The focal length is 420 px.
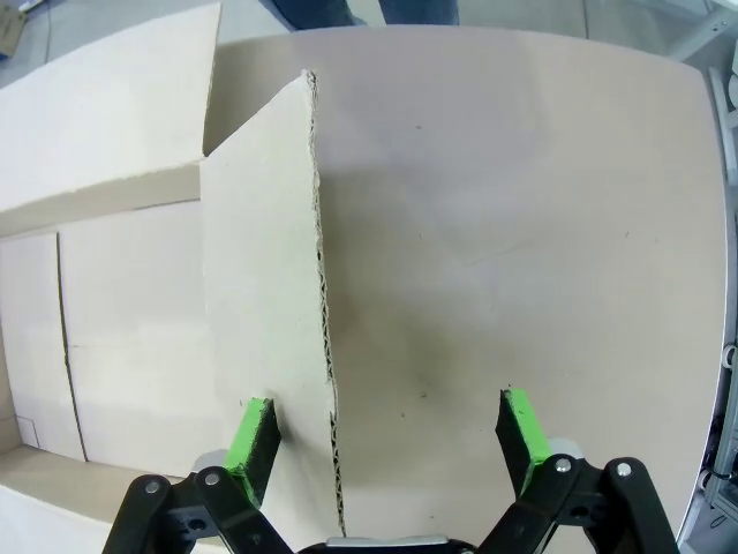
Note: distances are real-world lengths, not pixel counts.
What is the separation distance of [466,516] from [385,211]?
0.875ft

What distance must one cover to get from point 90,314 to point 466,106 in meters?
0.379

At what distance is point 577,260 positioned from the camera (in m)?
0.304

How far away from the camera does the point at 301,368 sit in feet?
0.418

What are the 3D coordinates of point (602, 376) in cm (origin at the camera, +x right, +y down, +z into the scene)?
(19.4, 7.6, 30.6)

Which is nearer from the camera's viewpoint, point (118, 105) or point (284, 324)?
point (284, 324)

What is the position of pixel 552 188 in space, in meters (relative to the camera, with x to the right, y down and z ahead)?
(0.145, -0.077, 0.303)

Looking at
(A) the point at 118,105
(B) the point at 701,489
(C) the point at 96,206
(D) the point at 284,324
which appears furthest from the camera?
(B) the point at 701,489

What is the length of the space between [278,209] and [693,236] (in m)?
0.360

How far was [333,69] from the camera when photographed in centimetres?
31.0

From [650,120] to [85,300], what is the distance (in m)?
0.544

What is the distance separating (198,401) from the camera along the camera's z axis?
1.075ft

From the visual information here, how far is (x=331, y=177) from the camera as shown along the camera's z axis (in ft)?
1.031

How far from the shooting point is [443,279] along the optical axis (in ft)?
1.022

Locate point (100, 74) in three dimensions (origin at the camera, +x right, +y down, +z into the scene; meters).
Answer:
(-0.194, -0.152, 0.229)

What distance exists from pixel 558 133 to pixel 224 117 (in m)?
0.277

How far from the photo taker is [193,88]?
0.223 meters

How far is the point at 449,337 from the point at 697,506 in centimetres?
138.7

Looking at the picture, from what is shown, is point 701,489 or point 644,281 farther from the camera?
point 701,489

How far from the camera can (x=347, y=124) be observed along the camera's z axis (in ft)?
1.022

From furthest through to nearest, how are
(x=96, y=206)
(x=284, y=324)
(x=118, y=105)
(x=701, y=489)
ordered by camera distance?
(x=701, y=489) > (x=96, y=206) > (x=118, y=105) > (x=284, y=324)

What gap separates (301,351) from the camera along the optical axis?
0.127 metres

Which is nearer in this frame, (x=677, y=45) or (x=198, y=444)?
(x=198, y=444)
